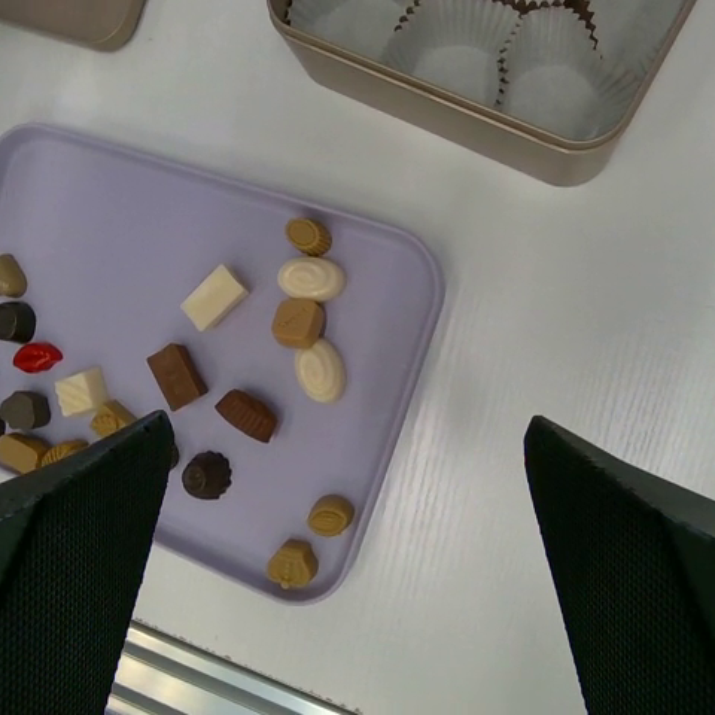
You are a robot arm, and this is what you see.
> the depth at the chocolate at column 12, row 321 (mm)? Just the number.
368
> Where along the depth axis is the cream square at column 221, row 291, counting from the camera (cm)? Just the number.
33.2
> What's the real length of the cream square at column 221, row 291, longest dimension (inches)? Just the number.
1.4
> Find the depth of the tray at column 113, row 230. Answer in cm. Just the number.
36.6
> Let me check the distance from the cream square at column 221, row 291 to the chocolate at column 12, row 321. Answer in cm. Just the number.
14.7
